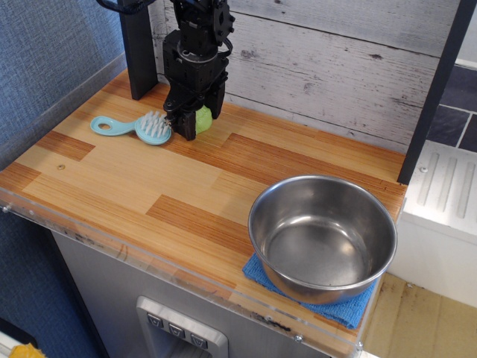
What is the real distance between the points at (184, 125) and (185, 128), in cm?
0.5
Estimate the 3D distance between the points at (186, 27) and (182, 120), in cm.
10.0
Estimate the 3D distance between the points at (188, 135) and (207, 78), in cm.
6.8
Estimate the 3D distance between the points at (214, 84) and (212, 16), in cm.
9.9
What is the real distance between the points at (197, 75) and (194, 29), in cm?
5.1
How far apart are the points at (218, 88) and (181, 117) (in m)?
0.060
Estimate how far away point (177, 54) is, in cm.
44.8
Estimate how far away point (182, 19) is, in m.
0.412
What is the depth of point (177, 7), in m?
0.411
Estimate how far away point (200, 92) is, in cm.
47.4
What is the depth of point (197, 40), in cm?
42.4
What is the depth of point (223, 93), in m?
0.521
